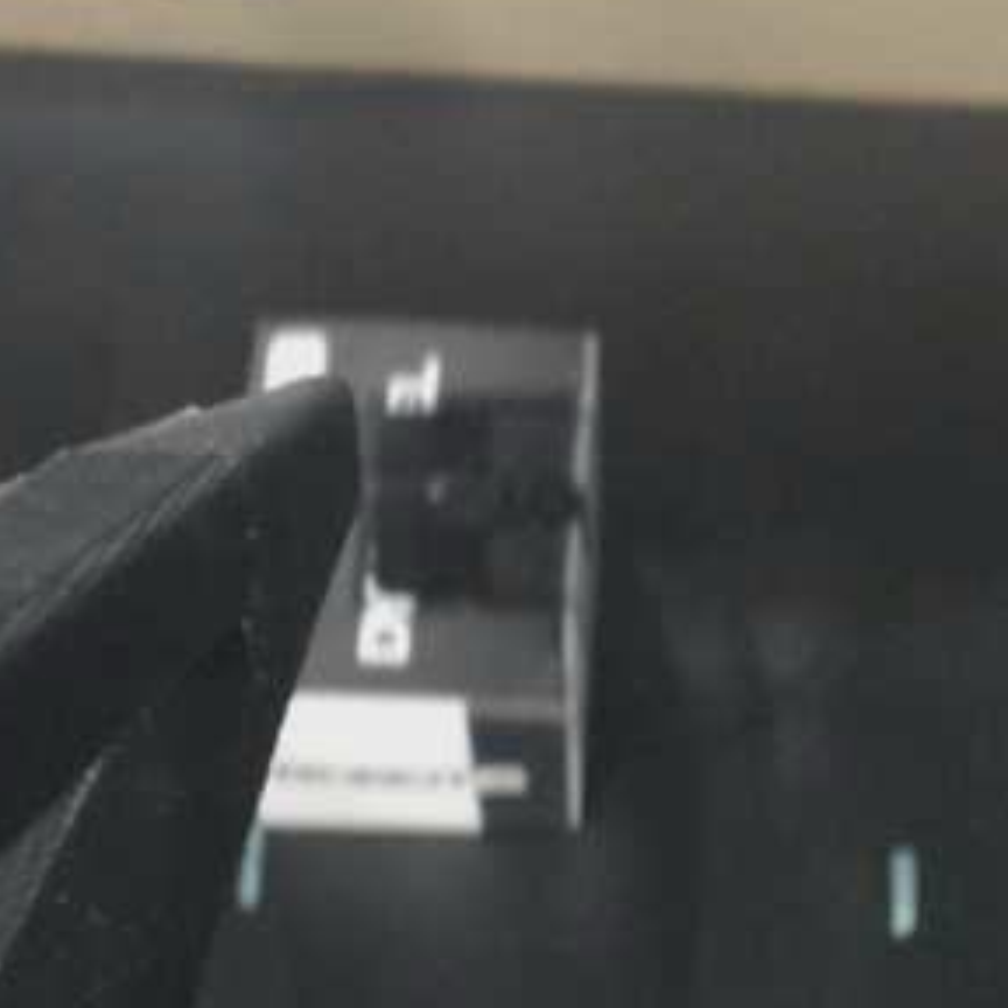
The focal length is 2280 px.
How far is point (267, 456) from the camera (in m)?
0.13
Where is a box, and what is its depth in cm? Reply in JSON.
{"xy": [439, 708], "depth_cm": 30.0}
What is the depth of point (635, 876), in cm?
34.6
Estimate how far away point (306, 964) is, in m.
0.34
